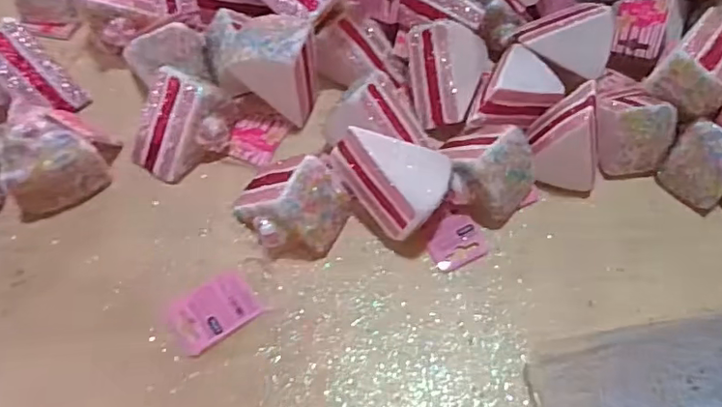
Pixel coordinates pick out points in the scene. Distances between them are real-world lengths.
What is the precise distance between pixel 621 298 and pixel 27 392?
442 millimetres

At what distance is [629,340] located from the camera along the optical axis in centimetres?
40.1

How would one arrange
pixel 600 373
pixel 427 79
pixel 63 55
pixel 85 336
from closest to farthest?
pixel 600 373 → pixel 85 336 → pixel 427 79 → pixel 63 55

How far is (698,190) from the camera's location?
44.8cm

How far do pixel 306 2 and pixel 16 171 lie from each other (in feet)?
0.874

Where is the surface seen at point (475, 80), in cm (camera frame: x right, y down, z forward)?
(10.5, -11.2, 50.0)

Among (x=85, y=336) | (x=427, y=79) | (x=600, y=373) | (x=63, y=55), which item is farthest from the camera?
(x=63, y=55)

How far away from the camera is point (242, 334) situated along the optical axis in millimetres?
423

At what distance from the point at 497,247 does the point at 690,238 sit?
16.4 cm

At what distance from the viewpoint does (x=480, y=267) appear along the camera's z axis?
0.441 metres

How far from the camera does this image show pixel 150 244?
1.549 ft

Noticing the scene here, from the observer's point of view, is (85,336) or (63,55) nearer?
(85,336)

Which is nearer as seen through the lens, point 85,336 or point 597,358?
point 597,358

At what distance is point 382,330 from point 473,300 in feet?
0.242

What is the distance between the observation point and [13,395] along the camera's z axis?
41.8 centimetres

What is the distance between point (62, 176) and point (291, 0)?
0.240 m

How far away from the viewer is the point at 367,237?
45.7 cm

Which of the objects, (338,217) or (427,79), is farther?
(427,79)

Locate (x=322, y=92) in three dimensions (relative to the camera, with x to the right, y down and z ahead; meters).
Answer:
(-0.035, -0.107, 0.543)

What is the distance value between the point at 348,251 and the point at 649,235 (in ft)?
0.831

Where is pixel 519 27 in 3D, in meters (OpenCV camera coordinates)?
(0.154, -0.170, 0.524)

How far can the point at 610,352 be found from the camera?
1.301ft

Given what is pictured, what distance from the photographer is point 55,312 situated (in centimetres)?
44.6
